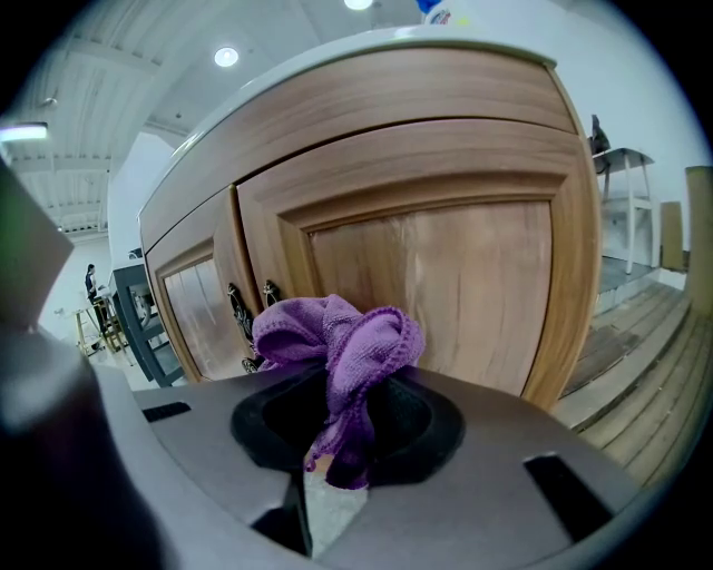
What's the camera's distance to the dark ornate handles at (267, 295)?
11.9 centimetres

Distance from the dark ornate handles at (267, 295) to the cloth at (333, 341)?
6.2 centimetres

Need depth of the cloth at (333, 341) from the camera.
9.6 centimetres

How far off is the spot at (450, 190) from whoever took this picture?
8.2 centimetres

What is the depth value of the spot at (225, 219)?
11.5 centimetres

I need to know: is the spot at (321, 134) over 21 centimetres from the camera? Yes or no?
No

